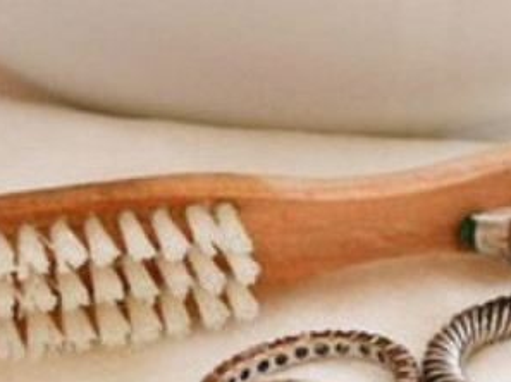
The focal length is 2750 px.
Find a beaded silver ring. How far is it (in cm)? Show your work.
Location: (331, 350)
Endpoints: (221, 362), (418, 379)
Span in pixels = sqrt((418 - 221)^2 + (379 - 362)^2) = 198 px
Actual span ≈ 1.9 cm
Distance from the camera = focal length * actual span / span in pixels = 2750 * 1.9 / 198 = 26.4 cm
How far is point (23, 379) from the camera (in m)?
0.258
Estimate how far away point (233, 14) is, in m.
0.272
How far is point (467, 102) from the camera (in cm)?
28.8
